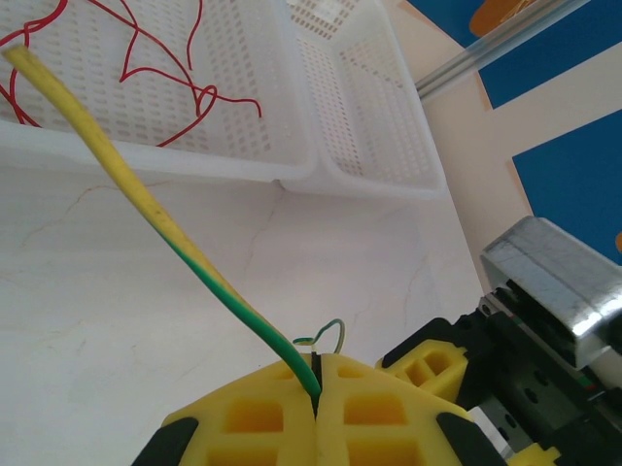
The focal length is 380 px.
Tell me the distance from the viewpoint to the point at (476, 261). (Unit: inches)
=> Roughly 32.1 inches
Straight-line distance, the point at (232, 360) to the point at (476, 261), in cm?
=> Roughly 63.8 centimeters
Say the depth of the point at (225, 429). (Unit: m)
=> Roughly 0.062 meters
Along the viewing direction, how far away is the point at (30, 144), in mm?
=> Roughly 188 millimeters
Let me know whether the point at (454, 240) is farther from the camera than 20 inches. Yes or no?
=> Yes
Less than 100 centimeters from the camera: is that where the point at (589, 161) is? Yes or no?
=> Yes
